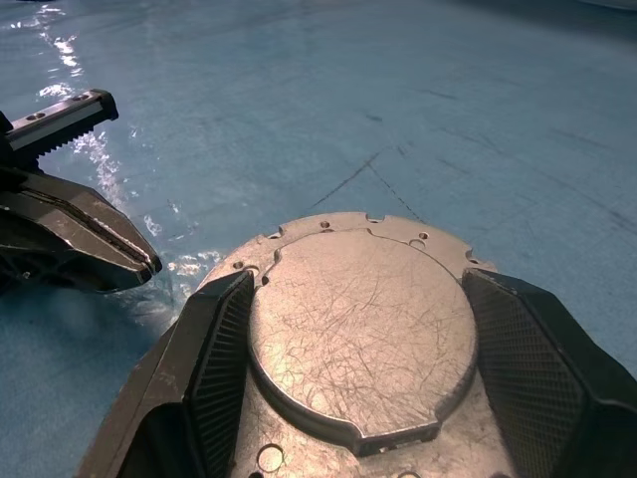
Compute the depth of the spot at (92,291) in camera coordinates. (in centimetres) around 12.7 cm
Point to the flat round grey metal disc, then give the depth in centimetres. (362,334), 9.1 cm
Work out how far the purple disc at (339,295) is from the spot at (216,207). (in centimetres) This image doesn't seem to have a purple disc in it.
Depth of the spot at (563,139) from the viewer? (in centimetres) around 24.8 cm
